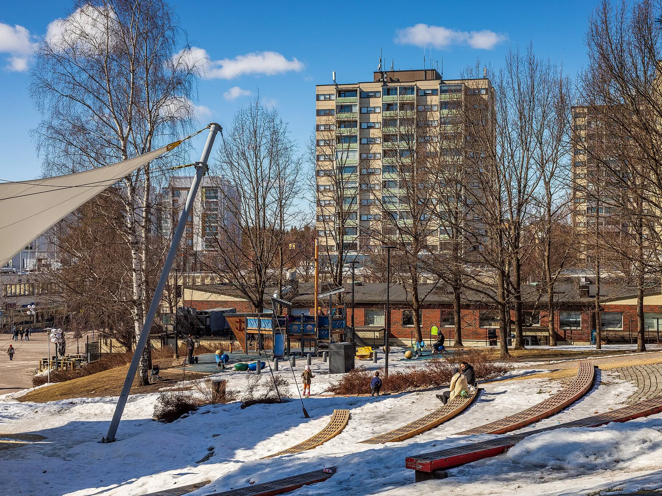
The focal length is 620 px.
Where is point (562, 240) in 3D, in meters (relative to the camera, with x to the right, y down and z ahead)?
(13.05, -0.41, 34.58)

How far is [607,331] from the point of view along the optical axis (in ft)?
133

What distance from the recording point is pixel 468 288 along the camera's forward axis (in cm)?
2612

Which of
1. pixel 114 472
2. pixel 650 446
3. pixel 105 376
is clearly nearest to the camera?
pixel 650 446

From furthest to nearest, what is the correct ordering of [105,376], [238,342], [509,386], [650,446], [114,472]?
[238,342] > [105,376] > [509,386] > [114,472] > [650,446]

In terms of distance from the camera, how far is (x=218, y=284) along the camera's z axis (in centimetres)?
4932

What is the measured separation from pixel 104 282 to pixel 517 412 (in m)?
16.7

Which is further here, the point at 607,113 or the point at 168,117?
the point at 168,117

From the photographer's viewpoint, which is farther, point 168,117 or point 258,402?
point 168,117

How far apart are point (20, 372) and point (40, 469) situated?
32.6 meters

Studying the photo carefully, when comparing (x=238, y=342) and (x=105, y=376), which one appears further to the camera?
(x=238, y=342)

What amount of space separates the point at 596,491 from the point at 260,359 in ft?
76.8

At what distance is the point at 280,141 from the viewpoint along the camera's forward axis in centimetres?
3507

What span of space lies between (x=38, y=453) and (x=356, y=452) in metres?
7.66

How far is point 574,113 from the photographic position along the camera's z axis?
84.9ft

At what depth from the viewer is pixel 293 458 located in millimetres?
10867

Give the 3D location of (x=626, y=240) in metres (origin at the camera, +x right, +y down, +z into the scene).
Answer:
(11.94, -0.29, 24.73)

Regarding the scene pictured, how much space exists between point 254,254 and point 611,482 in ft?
97.1

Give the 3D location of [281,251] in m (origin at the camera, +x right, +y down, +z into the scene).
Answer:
(-2.88, 0.21, 36.26)

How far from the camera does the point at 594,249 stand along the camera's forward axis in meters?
24.2

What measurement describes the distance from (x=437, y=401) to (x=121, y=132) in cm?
1510

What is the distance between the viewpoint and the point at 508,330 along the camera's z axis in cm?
3797

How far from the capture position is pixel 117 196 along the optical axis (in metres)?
22.8
